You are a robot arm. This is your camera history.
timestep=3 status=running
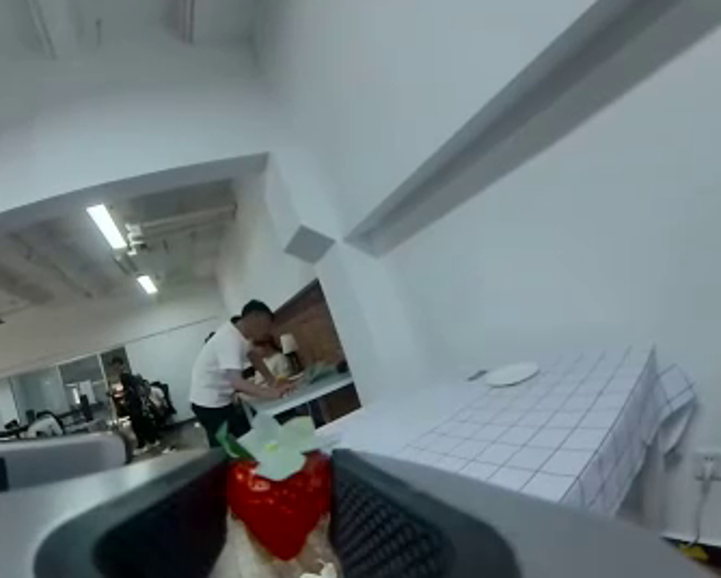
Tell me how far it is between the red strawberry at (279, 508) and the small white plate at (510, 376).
Approx. 0.966 m.
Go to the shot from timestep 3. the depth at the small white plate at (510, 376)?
Approx. 0.923 m.
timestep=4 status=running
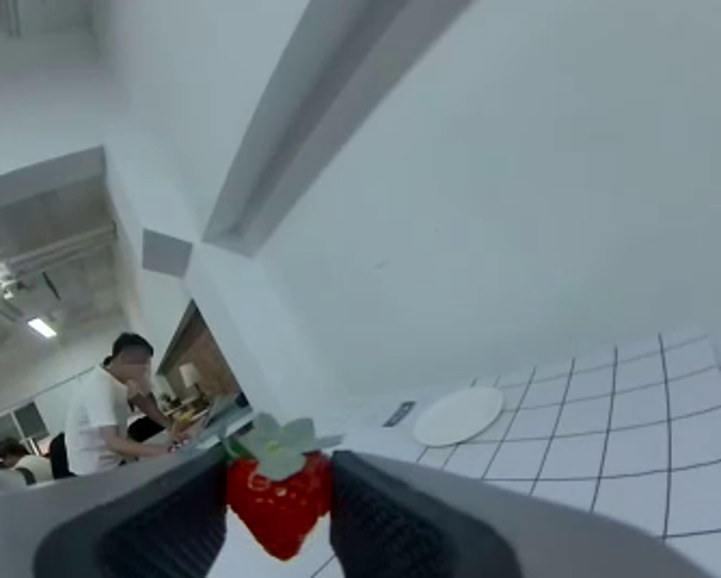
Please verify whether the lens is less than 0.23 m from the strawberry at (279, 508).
Yes.
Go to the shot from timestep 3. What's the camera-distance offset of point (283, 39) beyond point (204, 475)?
Approx. 1.450 m.
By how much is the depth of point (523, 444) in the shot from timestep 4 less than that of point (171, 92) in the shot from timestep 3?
1.160 m.
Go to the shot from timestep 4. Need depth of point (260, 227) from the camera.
Approx. 1.103 m.
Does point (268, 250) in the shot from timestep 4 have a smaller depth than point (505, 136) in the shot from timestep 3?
No.
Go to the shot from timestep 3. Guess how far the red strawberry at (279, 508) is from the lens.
Approx. 0.092 m.
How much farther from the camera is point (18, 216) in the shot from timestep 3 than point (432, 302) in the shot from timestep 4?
0.347 m.
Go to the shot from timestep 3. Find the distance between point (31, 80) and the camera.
Approx. 1.139 m.
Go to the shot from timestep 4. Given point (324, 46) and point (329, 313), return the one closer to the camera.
Point (324, 46).
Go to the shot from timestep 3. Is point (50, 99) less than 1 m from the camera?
No.
